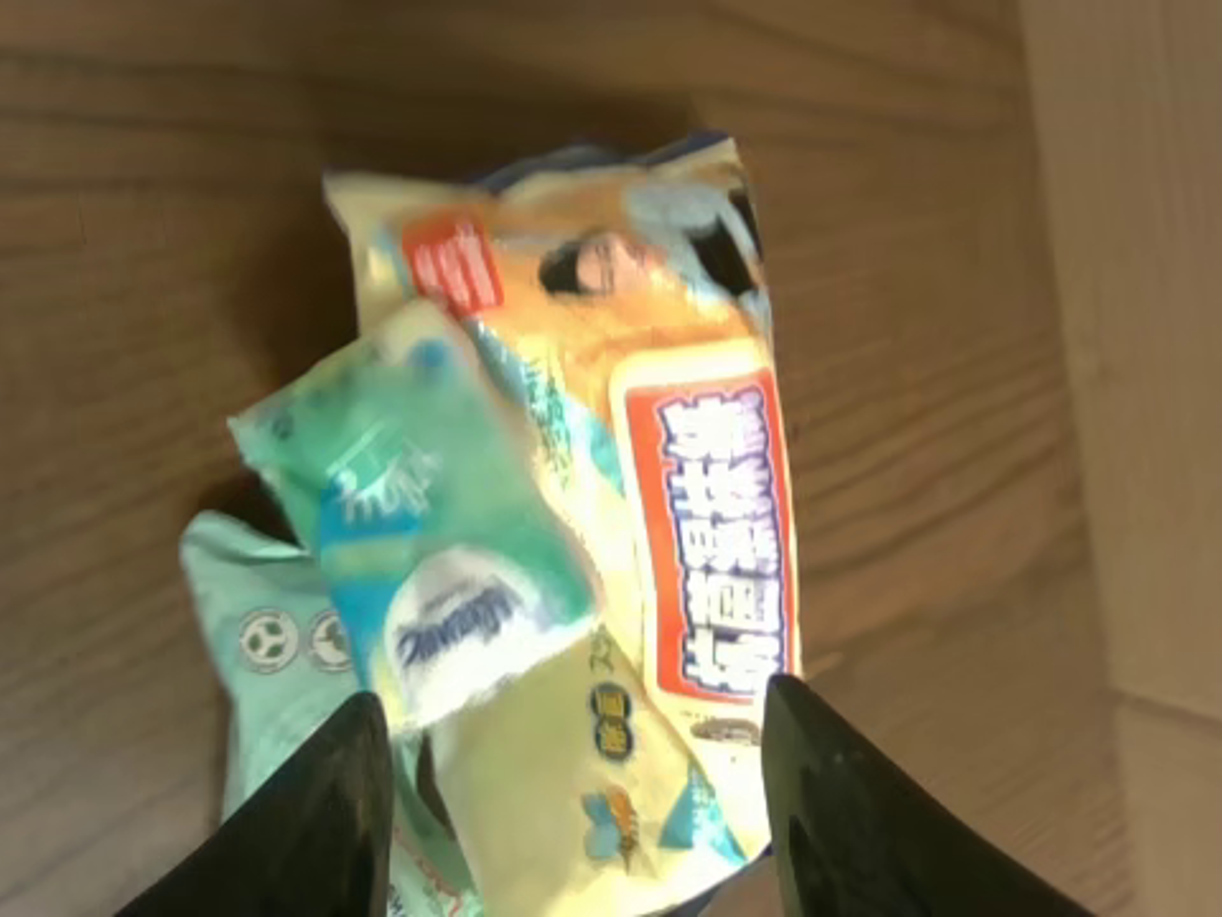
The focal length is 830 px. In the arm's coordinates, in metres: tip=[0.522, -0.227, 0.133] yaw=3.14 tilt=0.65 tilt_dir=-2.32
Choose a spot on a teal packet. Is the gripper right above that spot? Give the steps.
Teal packet: pixel (380, 444)
Spot straight below the gripper: (398, 654)
Gap right in the picture ≈ -0.003 m
Gap up in the picture ≈ 0.038 m
Picture right, in the arm's axes = (cos(yaw), sin(yaw)) = (cos(3.14), sin(3.14)) = (-1.000, 0.002)
Picture up, in the arm's axes = (-sin(yaw), cos(yaw)) = (-0.002, -1.000)
Move = gap right × picture right + gap up × picture up = -0.003 × (-1.000, 0.002) + 0.038 × (-0.002, -1.000) = (0.003, -0.038) m
New position = tip + move = (0.522, -0.227) + (0.003, -0.038) = (0.525, -0.265) m
Distance to move = √(0.003² + (-0.038)²) = 0.038 m
Lined up (within 0.02 m)? 0.038 ≥ 0.02, so no
